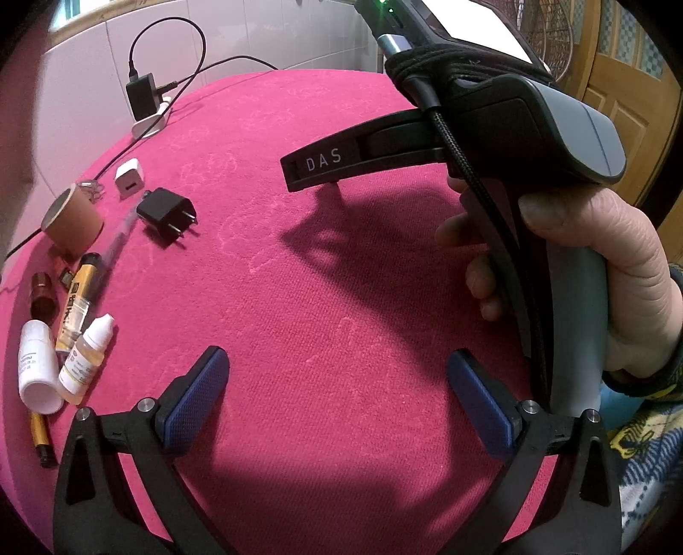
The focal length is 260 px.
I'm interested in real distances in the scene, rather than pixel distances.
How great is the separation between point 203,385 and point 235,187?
0.152m

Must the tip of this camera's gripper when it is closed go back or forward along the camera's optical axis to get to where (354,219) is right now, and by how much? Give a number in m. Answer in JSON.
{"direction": "forward", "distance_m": 0.032}

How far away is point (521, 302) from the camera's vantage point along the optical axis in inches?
3.76

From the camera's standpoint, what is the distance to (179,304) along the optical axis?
0.128 metres

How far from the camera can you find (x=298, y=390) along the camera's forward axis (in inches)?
4.20

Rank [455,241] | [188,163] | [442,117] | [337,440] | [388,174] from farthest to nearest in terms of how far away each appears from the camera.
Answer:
[188,163]
[388,174]
[455,241]
[337,440]
[442,117]

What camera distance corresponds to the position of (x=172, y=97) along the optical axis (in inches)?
13.86

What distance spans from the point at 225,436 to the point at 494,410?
0.351 ft

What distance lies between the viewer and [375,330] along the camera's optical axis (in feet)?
0.403

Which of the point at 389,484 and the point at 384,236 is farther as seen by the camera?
the point at 384,236

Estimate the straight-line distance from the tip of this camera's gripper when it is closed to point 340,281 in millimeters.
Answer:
34

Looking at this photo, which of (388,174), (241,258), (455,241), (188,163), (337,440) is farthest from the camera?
(188,163)

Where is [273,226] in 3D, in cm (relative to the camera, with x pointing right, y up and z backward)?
(-4.0, 3.3, -15.9)

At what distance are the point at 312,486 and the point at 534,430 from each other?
85 mm

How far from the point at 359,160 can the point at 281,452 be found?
0.122 m

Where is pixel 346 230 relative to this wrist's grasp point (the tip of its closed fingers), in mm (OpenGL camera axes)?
(6, 65, -27)

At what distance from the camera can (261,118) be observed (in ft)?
0.853

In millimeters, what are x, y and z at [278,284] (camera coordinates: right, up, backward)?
(-31, -3, -136)

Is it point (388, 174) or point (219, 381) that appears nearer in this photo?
point (219, 381)

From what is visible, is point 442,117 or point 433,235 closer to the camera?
point 442,117

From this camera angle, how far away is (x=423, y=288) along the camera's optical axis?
135mm

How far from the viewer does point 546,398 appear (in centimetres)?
8.1

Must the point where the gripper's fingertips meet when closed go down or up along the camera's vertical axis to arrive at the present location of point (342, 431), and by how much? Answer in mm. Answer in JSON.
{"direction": "down", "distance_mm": 29}

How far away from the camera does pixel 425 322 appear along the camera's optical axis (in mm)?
124

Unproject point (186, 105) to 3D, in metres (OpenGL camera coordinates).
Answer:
(-0.268, 0.309, -0.333)

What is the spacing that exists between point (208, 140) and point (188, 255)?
0.173m

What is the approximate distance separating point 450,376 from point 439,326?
0.027 metres
